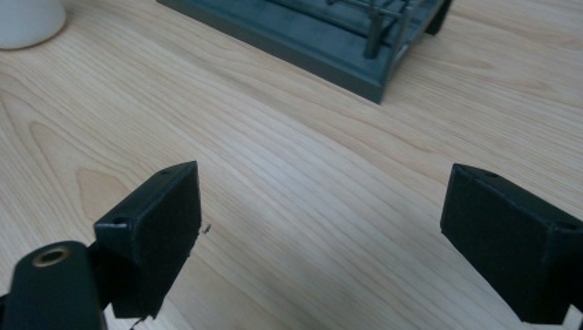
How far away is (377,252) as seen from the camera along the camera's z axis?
13.5 cm

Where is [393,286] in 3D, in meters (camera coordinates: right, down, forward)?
(0.044, 0.052, 0.126)

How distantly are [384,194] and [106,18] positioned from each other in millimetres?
275

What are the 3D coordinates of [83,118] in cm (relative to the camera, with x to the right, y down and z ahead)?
(-13.3, -2.9, 19.0)

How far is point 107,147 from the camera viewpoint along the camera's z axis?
0.574 ft

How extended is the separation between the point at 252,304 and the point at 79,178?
119mm

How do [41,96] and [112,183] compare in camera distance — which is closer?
[112,183]

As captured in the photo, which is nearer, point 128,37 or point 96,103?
point 96,103

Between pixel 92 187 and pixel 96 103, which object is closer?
pixel 92 187

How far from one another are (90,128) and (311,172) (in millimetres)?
140

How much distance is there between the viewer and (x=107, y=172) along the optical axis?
165 mm

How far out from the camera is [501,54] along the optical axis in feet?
0.698

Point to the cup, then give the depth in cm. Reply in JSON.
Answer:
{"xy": [26, 21], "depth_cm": 22.6}

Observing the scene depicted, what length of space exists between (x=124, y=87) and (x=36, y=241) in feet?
0.363

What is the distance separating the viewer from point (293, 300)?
0.409 ft

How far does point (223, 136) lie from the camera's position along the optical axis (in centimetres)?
17.7

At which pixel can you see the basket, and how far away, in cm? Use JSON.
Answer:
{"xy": [330, 35], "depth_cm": 20.0}

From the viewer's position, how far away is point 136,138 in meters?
0.179

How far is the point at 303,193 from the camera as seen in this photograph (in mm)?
153
